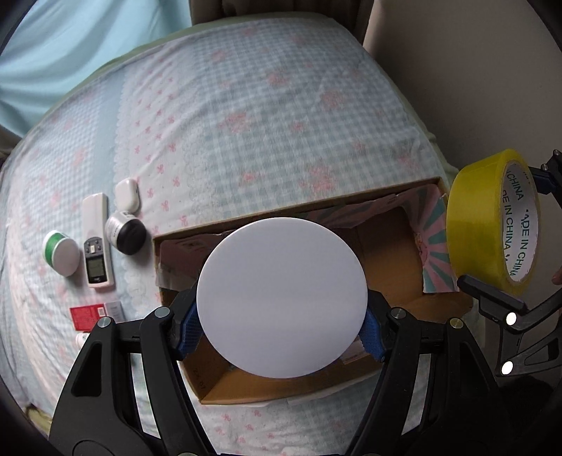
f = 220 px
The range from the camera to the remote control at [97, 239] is 25.2 centimetres.
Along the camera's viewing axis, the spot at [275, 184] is 29.5 centimetres out.
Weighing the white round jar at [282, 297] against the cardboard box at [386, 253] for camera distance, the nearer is the white round jar.
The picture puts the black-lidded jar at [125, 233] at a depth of 23.1 centimetres.
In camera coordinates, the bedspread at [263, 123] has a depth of 31.5 centimetres.
